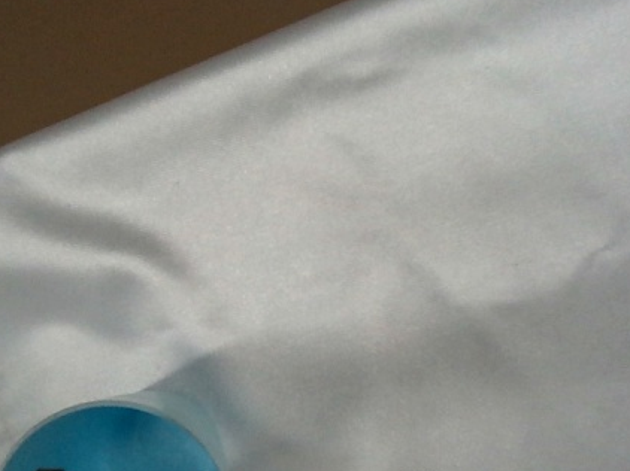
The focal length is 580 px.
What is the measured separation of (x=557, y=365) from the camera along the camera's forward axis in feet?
0.824

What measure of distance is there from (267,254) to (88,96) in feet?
0.354

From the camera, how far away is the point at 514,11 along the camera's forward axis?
257 mm

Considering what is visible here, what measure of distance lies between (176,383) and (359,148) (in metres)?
0.131

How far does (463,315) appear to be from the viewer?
0.252 metres

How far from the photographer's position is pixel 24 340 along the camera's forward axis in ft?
0.817

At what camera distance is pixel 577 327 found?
0.827 ft

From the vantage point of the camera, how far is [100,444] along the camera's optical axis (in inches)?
9.62

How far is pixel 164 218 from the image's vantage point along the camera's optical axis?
0.251m

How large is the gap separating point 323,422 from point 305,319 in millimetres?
46

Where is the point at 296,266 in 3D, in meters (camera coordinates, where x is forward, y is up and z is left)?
(0.252, -0.014, 0.008)

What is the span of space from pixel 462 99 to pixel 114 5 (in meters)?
0.159

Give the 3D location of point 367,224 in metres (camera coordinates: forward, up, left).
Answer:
(0.253, 0.004, -0.022)

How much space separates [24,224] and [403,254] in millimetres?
166

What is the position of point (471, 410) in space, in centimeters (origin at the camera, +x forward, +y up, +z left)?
(25.0, -7.6, -6.7)

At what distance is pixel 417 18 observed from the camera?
0.256 meters

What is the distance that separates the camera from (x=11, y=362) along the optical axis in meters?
0.249

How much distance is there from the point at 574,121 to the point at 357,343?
13.1 centimetres
